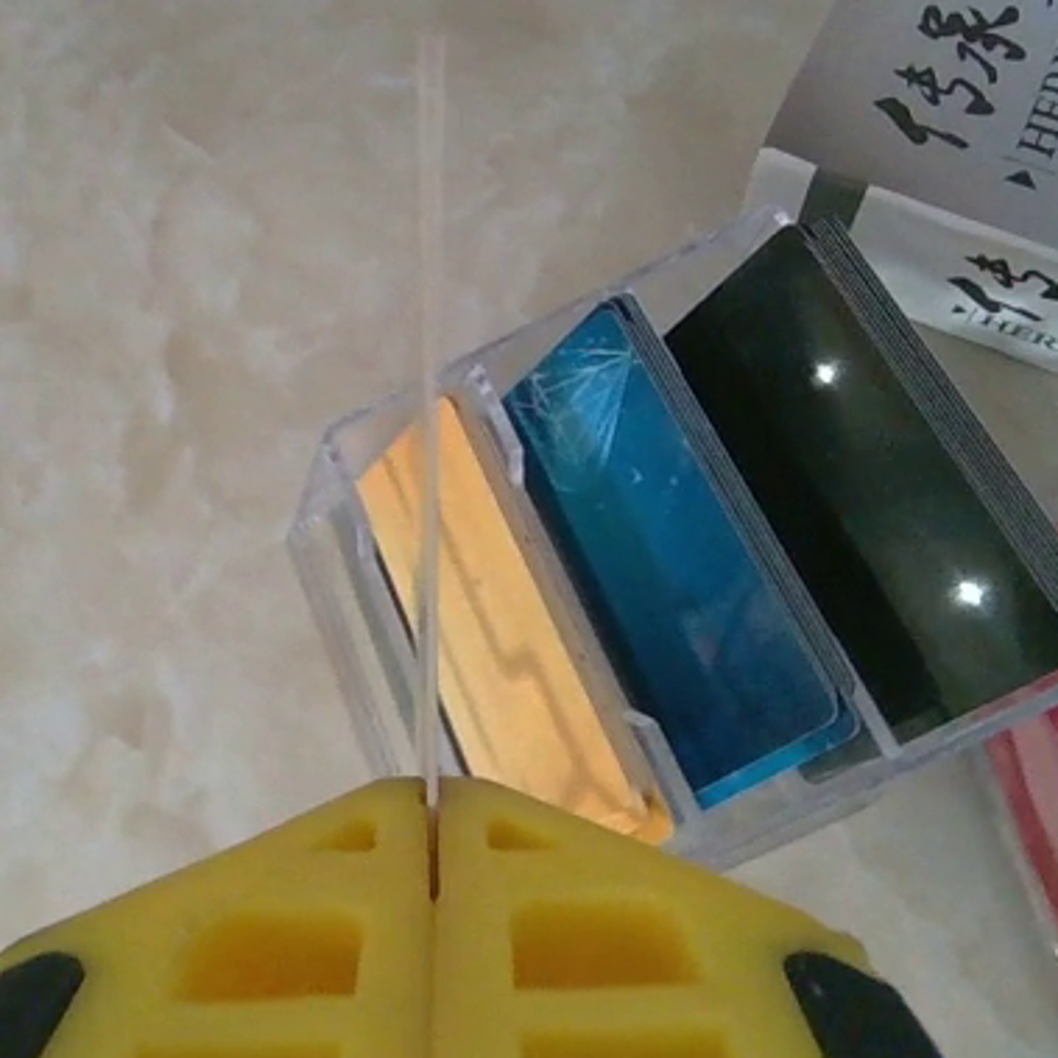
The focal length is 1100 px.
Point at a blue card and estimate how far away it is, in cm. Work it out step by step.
Location: (707, 643)
Endpoints: (556, 348), (777, 771)
Apparent size = √((777 - 556)² + (771 - 348)²) = 477 px
Physical size ≈ 8.9 cm
Distance = focal length × physical size / apparent size = 1100 × 8.9 / 477 = 20.5 cm
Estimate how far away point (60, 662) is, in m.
0.255
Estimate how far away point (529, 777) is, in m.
0.202
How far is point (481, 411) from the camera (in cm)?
21.7
